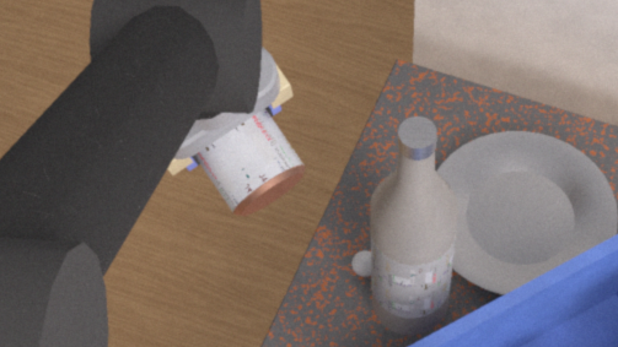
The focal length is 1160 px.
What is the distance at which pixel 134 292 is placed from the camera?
6.801 feet

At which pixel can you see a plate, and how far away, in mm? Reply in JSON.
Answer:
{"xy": [525, 207], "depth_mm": 1196}

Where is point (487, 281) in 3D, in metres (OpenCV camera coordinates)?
(0.177, 0.107, 1.142)

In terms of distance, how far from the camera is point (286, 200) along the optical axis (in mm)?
2156

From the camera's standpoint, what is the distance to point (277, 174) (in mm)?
875

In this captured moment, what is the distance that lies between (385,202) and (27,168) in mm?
553

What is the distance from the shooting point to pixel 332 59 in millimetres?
2322

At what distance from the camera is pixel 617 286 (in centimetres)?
112.1

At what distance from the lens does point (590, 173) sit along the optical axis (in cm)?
120.1

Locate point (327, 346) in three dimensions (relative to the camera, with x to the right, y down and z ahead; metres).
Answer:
(0.018, 0.169, 1.131)

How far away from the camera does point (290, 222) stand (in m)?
2.130

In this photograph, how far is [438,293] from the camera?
1071mm

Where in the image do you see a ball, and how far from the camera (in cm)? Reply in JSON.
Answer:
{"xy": [363, 264], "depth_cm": 114.9}

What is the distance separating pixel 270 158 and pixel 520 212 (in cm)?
40.4

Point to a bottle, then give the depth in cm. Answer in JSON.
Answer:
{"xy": [413, 236], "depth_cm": 96.8}
